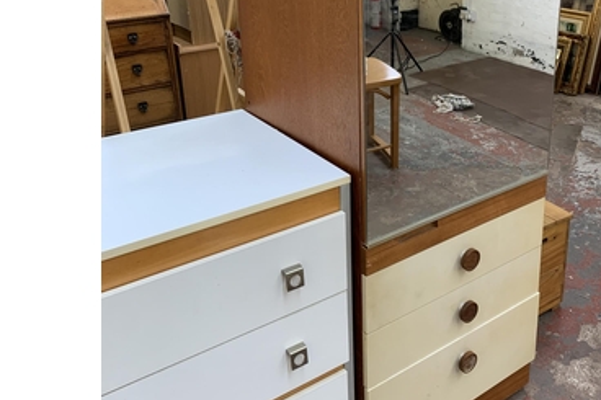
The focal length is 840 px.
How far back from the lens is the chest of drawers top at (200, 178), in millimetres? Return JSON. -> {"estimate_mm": 1719}
